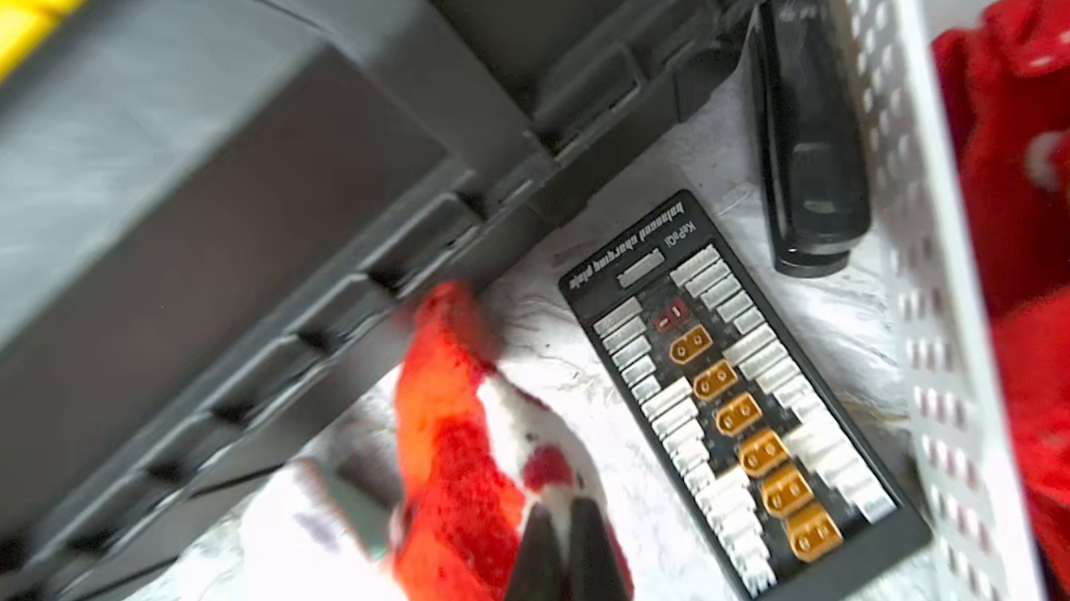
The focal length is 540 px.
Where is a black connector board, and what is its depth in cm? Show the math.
Pixel: (806, 514)
Opposite edges: (664, 459), (809, 363)
Apparent size = sqrt((809 - 664)^2 + (459 - 363)^2) = 174 px
Actual size ≈ 6.4 cm
Distance from the camera = focal length * actual size / apparent size = 540 * 6.4 / 174 = 19.9 cm
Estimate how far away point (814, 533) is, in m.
0.189
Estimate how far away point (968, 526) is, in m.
0.155
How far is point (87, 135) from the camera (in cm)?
9.5
